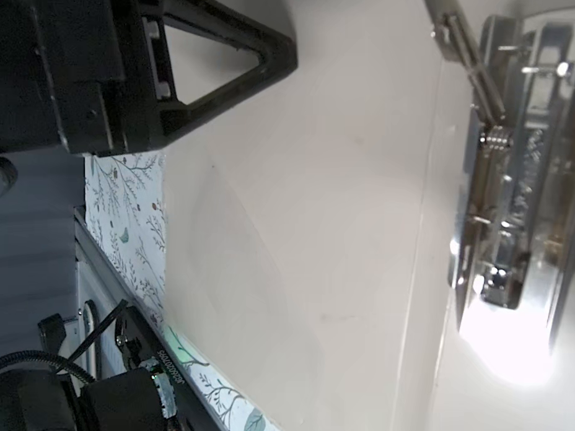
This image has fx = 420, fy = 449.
Operator: The spot at pixel column 274, row 429 and the spot at pixel column 166, row 281: which of them is farther from the lens?
[A] the spot at pixel column 166, row 281
[B] the spot at pixel column 274, row 429
Robot: [A] the spot at pixel column 166, row 281
Operator: I want to know how far the spot at pixel column 217, row 376 is from the camera.
[A] 0.218 metres
[B] 0.313 metres
Robot: [B] 0.313 metres
Operator: Is it the spot at pixel column 327, row 78 or the spot at pixel column 17, row 37 that's closer to the camera?
[A] the spot at pixel column 17, row 37
[B] the spot at pixel column 327, row 78
Robot: [A] the spot at pixel column 17, row 37
Operator: Ranking the spot at pixel column 572, row 308 and the spot at pixel column 94, row 296 by distance from the camera, which comes out farther?
[A] the spot at pixel column 572, row 308
[B] the spot at pixel column 94, row 296
Robot: [B] the spot at pixel column 94, row 296
